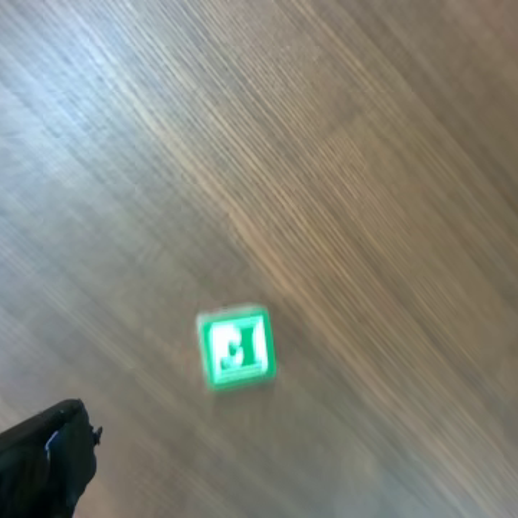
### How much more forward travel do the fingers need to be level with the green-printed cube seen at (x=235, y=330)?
around 9 cm

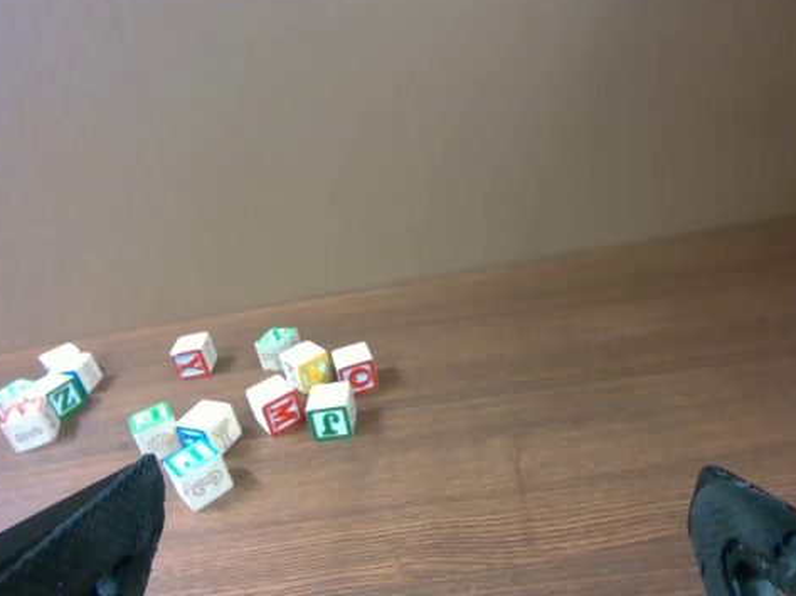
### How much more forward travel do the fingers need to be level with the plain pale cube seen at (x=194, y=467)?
around 20 cm

